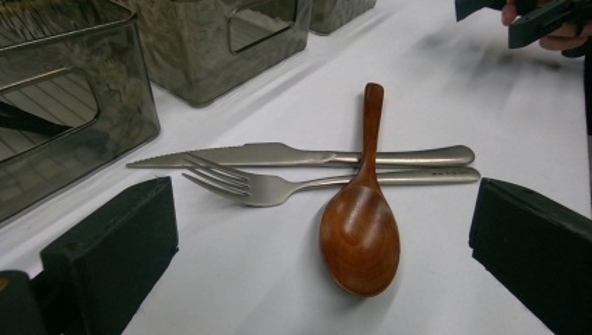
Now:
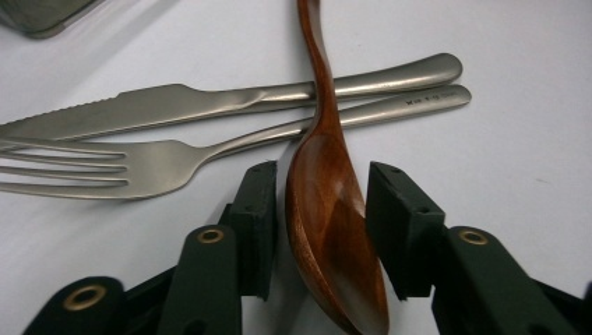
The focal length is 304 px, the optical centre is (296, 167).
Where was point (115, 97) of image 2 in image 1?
[242, 145]
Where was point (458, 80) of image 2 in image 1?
[471, 164]
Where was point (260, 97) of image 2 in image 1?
[332, 157]
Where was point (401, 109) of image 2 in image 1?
[427, 177]
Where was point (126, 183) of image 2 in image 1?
[248, 195]
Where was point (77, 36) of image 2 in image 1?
[219, 108]
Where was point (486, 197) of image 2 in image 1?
hidden
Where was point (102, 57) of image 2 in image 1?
[234, 122]
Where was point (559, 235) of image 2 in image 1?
hidden
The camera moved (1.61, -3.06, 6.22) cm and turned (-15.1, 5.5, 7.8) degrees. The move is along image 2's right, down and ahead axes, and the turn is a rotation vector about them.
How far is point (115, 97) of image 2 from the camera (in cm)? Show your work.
In image 1: (242, 145)
Lens distortion: small
Corrected for the turn = (242, 145) rotated by (15.1, -5.5, -7.8) degrees = (199, 70)
Parallax in x = 199 - 115 = 84 px
Pixels from centre = 199 - 296 = -97 px
Depth = (focal length × move right - pixels from centre × move ahead) / parallax = (304 × 1.61 - (-97) × 6.22) / 84 = (489.44 - (-603.34)) / 84 = 1092.78 / 84 = 13.0 cm
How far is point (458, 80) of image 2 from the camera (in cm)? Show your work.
In image 1: (471, 164)
Lens distortion: small
Corrected for the turn = (471, 164) rotated by (15.1, -5.5, -7.8) degrees = (434, 62)
Parallax in x = 434 - 458 = -24 px
Pixels from centre = 434 - 296 = 138 px
Depth = (focal length × move right - pixels from centre × move ahead) / parallax = (304 × 1.61 - 138 × 6.22) / (-24) = (489.44 - 858.36) / (-24) = -368.92 / (-24) = 15.4 cm
